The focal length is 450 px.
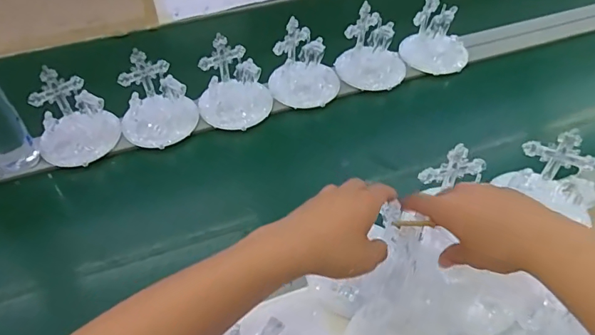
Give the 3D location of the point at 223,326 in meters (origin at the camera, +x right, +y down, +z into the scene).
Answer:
(-0.054, 0.114, 0.330)

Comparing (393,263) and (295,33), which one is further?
(295,33)

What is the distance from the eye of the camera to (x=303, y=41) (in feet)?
2.66

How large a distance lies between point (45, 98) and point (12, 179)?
0.481 feet

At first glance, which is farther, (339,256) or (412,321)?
(412,321)

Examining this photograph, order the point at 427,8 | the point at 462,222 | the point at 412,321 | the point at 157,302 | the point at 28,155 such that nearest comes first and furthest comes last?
the point at 157,302 < the point at 462,222 < the point at 412,321 < the point at 28,155 < the point at 427,8

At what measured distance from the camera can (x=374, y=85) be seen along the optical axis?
82.1 centimetres

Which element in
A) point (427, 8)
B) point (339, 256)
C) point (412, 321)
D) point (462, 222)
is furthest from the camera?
point (427, 8)

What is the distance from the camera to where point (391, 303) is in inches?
20.39

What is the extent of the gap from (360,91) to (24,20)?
85.5 cm

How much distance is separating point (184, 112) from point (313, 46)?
0.26m

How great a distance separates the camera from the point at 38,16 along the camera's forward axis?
107.5cm

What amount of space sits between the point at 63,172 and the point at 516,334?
69.3 centimetres

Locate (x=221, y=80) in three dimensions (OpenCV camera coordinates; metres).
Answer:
(-0.137, -0.155, 0.779)

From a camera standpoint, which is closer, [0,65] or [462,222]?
[462,222]

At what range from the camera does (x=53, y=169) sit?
731mm

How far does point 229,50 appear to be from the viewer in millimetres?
756

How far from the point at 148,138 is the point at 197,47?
393 mm

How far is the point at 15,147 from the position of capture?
711mm

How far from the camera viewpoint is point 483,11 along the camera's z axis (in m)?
1.31

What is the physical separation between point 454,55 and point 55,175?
75.4 centimetres

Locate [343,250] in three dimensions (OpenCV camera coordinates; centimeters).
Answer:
(3.8, 6.9, 38.2)

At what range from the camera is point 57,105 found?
2.358ft
